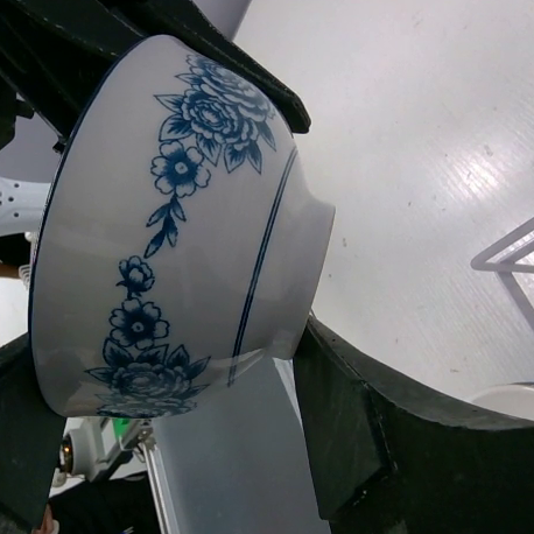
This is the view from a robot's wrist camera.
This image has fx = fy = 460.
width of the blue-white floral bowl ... 68 mm
